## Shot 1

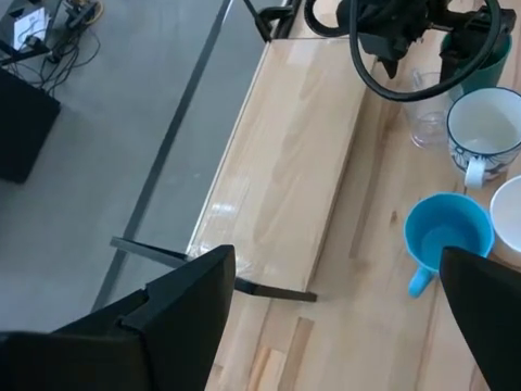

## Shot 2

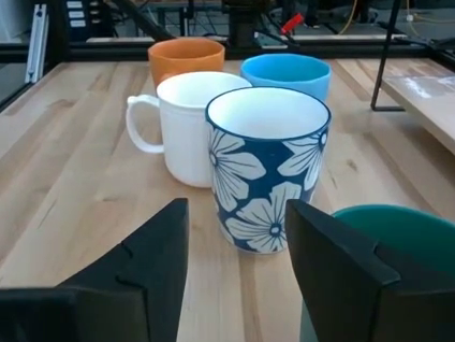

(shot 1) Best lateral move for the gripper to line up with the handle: right.
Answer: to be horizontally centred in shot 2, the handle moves right.
